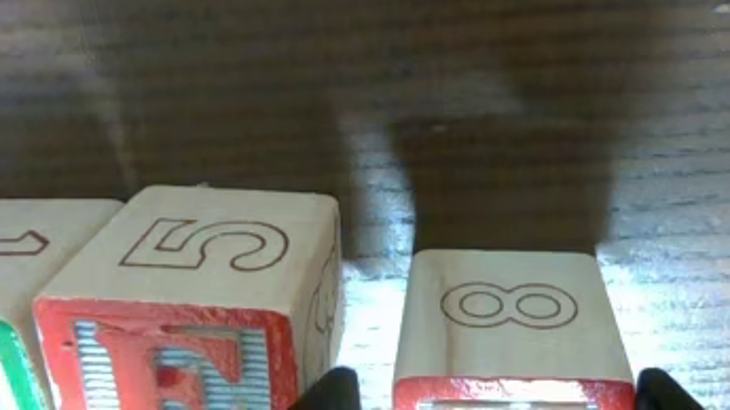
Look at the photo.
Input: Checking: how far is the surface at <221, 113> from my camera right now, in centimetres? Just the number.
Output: 10.4
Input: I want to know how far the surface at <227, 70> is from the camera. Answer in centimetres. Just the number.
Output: 10.1
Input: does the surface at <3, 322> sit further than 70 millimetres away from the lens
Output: Yep.
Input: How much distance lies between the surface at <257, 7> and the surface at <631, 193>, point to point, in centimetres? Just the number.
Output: 6.1
